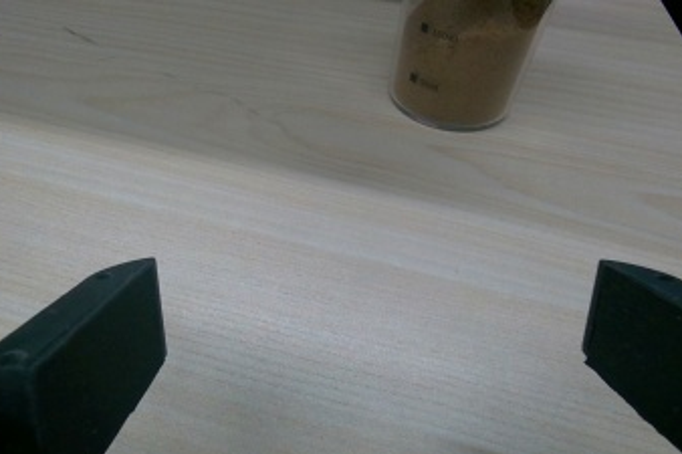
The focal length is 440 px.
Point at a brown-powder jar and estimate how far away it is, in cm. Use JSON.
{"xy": [461, 61], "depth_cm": 18.6}
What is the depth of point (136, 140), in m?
0.190
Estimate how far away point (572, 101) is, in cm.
23.2
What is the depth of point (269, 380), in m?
0.122
